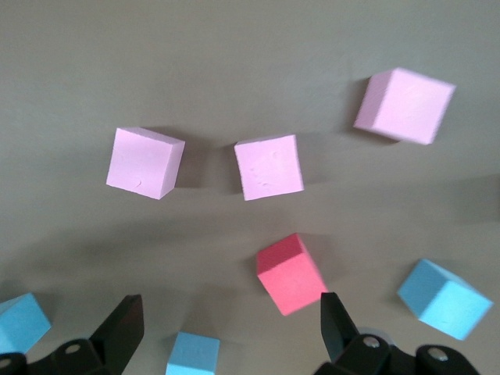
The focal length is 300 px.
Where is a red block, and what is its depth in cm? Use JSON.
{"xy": [293, 273], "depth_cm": 34.2}
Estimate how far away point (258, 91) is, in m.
0.355
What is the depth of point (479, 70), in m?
0.346
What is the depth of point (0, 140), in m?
0.372
